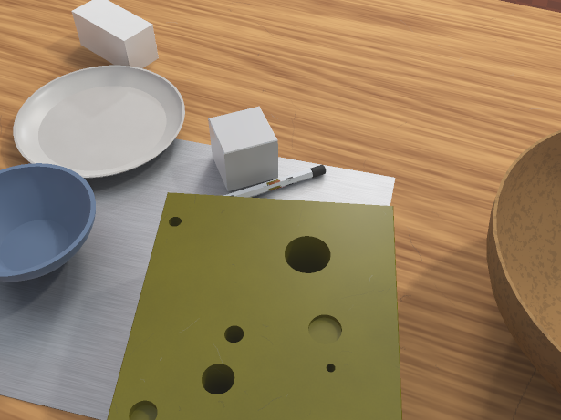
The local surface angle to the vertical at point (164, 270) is 90 degrees.
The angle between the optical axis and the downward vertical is 40 degrees.
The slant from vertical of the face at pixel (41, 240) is 90 degrees.
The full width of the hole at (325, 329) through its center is 1.9 centimeters.
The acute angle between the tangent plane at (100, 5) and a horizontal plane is 0 degrees.
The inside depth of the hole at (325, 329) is 0.3 centimeters.
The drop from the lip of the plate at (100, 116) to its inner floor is 1.1 centimeters.
